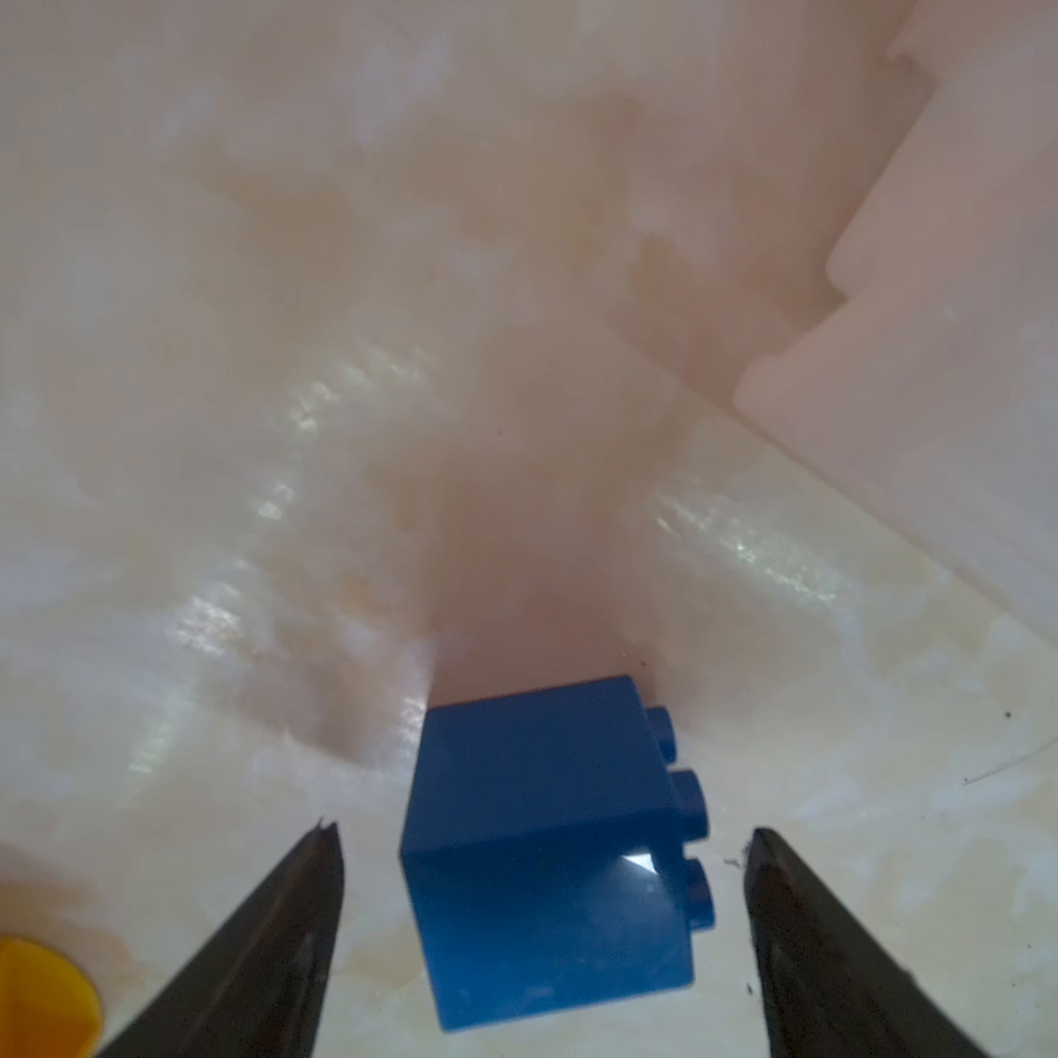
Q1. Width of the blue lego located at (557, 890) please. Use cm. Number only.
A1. 4

